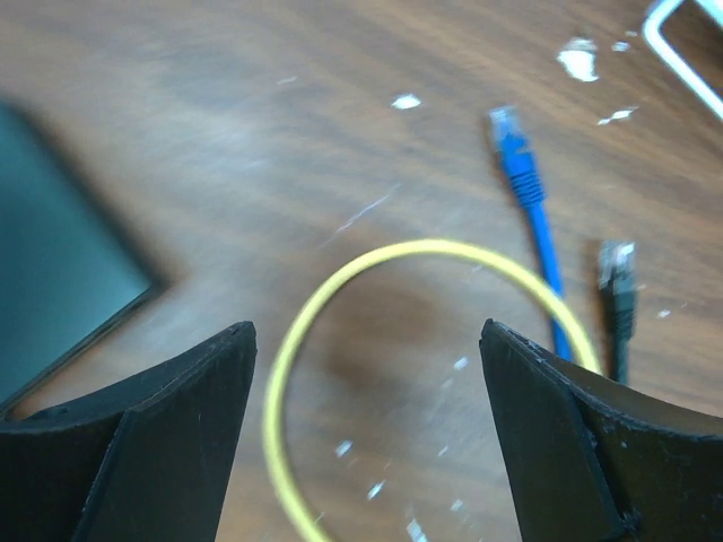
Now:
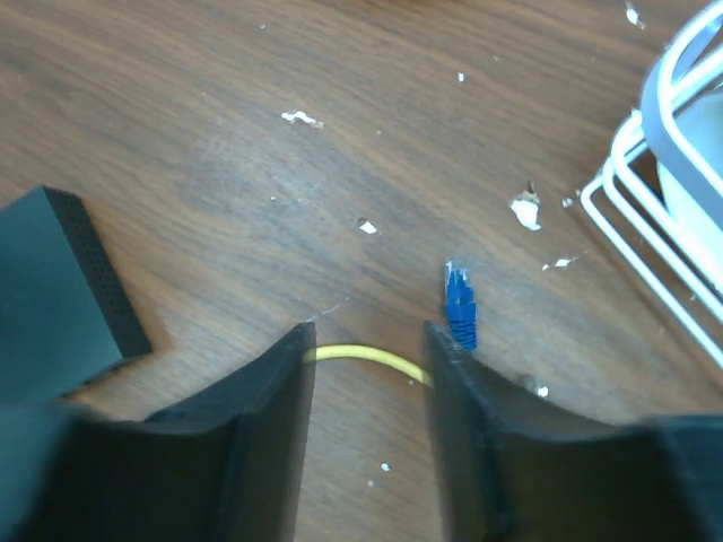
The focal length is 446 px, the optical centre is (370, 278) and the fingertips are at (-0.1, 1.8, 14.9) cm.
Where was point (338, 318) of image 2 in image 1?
[389, 210]
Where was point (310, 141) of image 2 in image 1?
[324, 7]
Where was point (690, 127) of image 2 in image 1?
out of view
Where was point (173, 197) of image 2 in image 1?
[160, 94]
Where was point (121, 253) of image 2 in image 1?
[107, 173]
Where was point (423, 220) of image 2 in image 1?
[467, 85]
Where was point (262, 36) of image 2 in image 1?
out of view
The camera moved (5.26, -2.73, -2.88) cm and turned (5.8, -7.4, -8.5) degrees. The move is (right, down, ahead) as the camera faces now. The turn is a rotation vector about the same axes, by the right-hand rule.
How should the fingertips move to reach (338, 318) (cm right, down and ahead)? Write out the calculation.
Same point in image 1: (389, 210)
Lens distortion: small
With the camera's turn undone = (389, 210) rotated by (-5.8, 7.4, 8.5) degrees = (453, 263)
Parallax in x = 453 - 338 = 115 px
Pixels from centre = 453 - 370 = 83 px
Depth = (focal length * move right - pixels from centre * move ahead) / parallax = (446 * 5.26 - 83 * (-2.88)) / 115 = (2345.96 - (-239.04)) / 115 = 2585 / 115 = 22.5 cm
Right of the camera = (x - centre x) * depth / focal length = (338 - 370) * 22.5 / 446 = -1.6 cm
Down from the camera = (y - centre y) * depth / focal length = (318 - 278) * 22.5 / 446 = 2.0 cm
From the fingertips = (right, down, depth) - fingertips = (-1.6, 2.0, 22.5) - (-0.1, 1.8, 14.9) = (-1.5, 0.2, 7.6) cm
Would closing now pinch that exact spot? no
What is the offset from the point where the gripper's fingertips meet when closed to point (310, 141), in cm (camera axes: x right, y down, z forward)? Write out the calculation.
Same point in image 1: (324, 7)
Lens distortion: small
With the camera's turn undone = (324, 7) rotated by (-5.8, 7.4, 8.5) degrees = (418, 66)
Parallax in x = 418 - 310 = 108 px
Pixels from centre = 418 - 370 = 48 px
Depth = (focal length * move right - pixels from centre * move ahead) / parallax = (446 * 5.26 - 48 * (-2.88)) / 108 = (2345.96 - (-138.24)) / 108 = 2484.2 / 108 = 23.0 cm
Right of the camera = (x - centre x) * depth / focal length = (310 - 370) * 23.0 / 446 = -3.1 cm
Down from the camera = (y - centre y) * depth / focal length = (141 - 278) * 23.0 / 446 = -7.1 cm
From the fingertips = (right, down, depth) - fingertips = (-3.1, -7.1, 23.0) - (-0.1, 1.8, 14.9) = (-3.0, -8.9, 8.1) cm
Would closing now pinch that exact spot? no
